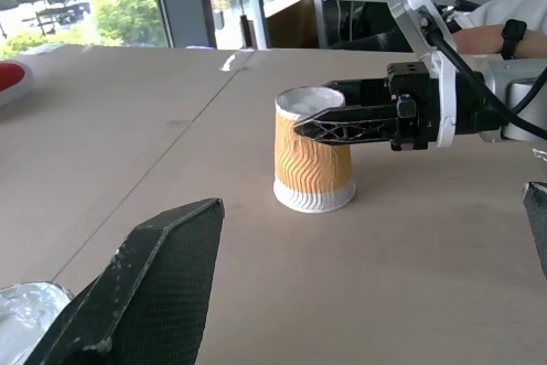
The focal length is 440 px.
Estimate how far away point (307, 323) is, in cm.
27.7
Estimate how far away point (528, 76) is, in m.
0.298
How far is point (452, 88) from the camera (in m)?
0.287
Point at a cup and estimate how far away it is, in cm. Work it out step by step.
Pixel: (314, 183)
Edges: (275, 149), (349, 149)
Apparent size = 349 − 275 = 74 px
True size ≈ 6.0 cm
Depth = focal length × true size / apparent size = 440 × 6.0 / 74 = 35.7 cm
